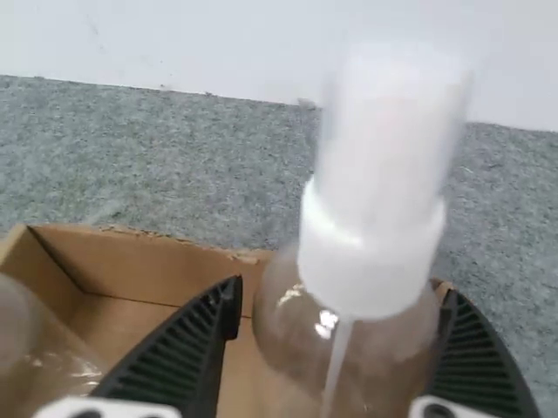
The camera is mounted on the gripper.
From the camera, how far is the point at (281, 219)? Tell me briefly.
The z-distance from the camera to the point at (281, 219) is 33.9 cm.
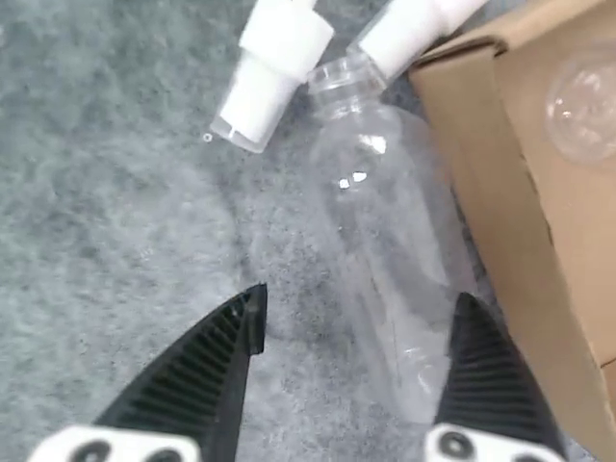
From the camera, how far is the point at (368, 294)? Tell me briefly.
The z-distance from the camera to the point at (368, 294) is 15.2 cm.
